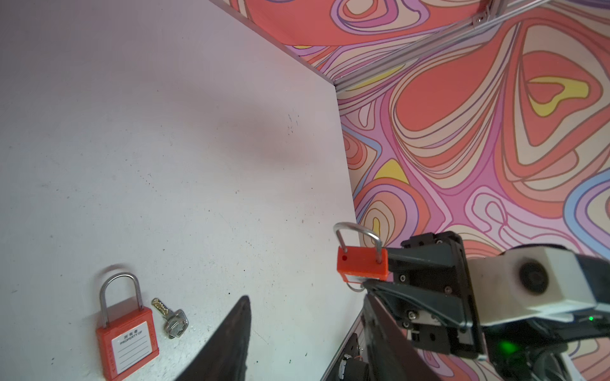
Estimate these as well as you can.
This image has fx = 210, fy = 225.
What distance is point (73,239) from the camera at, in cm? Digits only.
19.3

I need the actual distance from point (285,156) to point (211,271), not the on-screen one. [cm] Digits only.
25.8

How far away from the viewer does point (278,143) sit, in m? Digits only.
0.455

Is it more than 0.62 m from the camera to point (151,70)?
No

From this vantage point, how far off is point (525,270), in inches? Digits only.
5.9

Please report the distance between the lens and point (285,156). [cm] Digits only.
46.6

